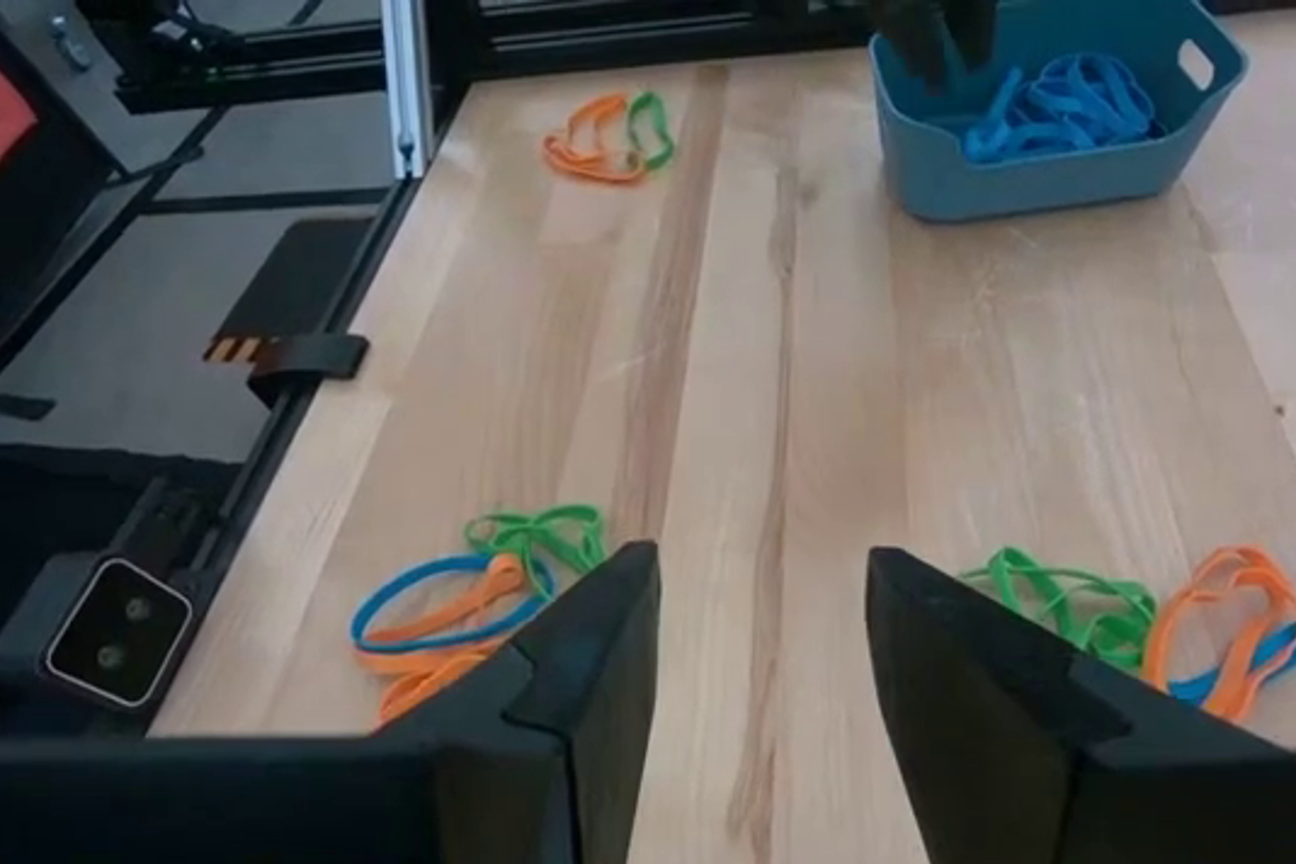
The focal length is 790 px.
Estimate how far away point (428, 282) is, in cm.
42.1
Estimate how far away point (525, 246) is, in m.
0.428
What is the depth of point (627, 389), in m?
0.354
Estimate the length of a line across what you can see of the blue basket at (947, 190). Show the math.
Physical span ~ 15.2 cm
Edges: (878, 125), (1241, 77)
Span in the image = sqrt((1241 - 878)**2 + (125 - 77)**2) = 366 px
